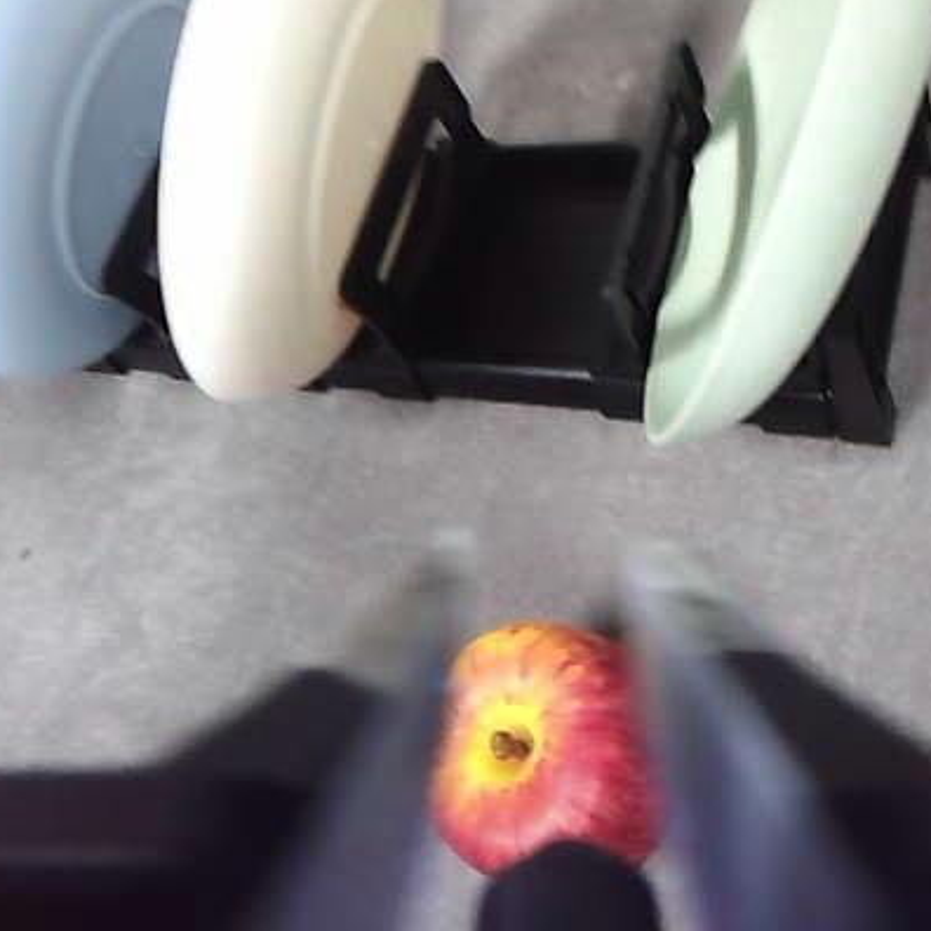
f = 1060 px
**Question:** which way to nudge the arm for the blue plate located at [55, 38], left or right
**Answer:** left

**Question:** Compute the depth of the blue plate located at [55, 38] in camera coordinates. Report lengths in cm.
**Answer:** roughly 35.8 cm

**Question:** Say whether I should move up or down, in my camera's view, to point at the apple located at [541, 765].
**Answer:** down

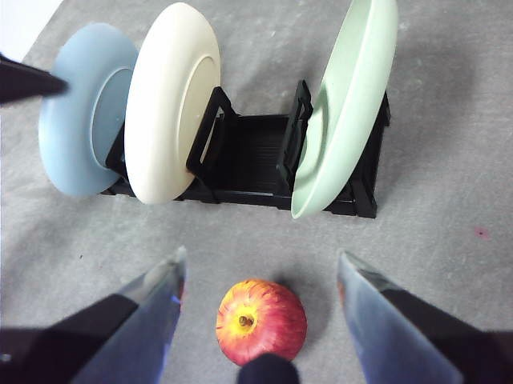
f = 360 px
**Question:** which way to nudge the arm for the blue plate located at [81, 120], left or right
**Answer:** left

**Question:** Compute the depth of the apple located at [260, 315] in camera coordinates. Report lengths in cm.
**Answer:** roughly 27.4 cm

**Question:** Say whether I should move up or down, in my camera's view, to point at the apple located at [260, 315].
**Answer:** down

